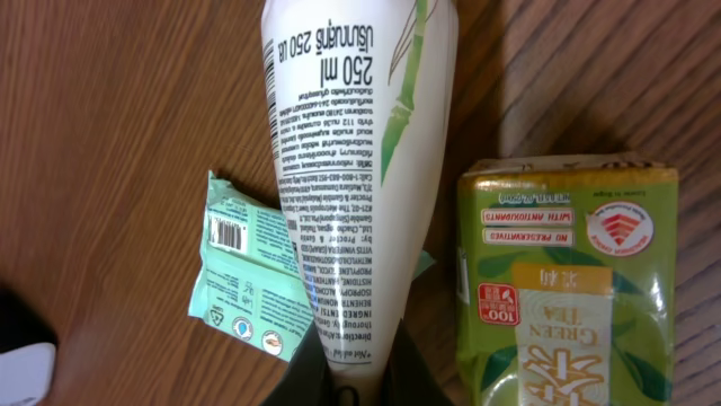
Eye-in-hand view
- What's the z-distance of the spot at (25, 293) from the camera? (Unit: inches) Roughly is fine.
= 13
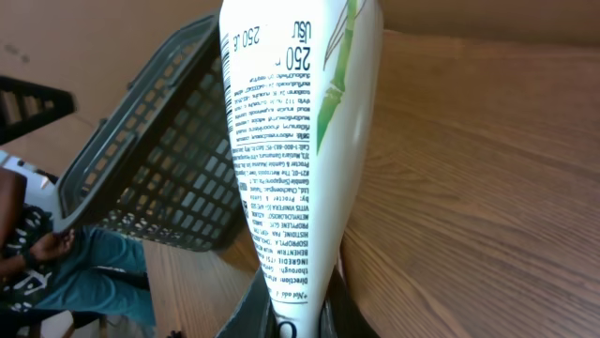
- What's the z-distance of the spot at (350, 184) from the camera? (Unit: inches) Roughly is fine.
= 3
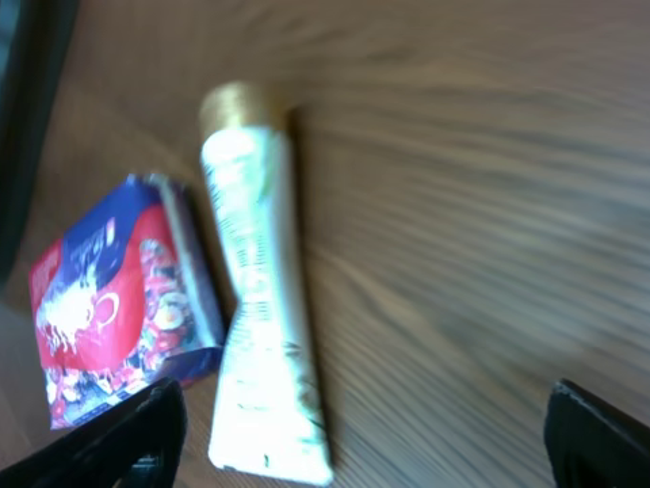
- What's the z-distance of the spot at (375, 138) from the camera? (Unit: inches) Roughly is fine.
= 10
